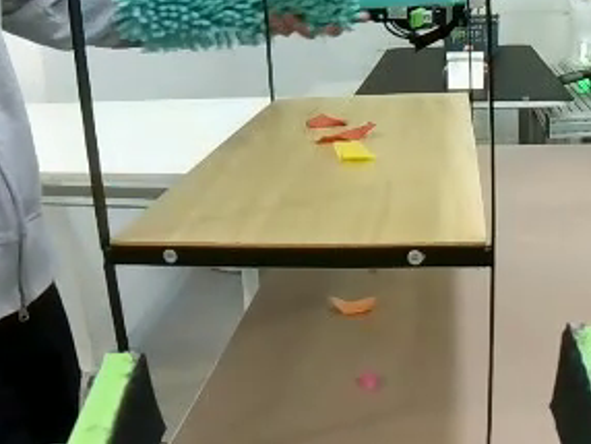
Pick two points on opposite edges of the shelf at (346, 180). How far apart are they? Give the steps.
Physical size ≈ 19.6 cm
Endpoints: (178, 180), (486, 180)
Apparent size = 486 − 178 = 308 px
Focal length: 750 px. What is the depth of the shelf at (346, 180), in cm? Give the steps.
Distance from the camera = focal length × physical size ÷ apparent size = 750 × 19.6 ÷ 308 = 47.7 cm
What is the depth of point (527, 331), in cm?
56.6
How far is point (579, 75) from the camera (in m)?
2.40
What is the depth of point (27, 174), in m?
0.64
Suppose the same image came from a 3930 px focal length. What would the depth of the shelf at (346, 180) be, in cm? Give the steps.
Distance from the camera = focal length × physical size ÷ apparent size = 3930 × 19.6 ÷ 308 = 250.1 cm
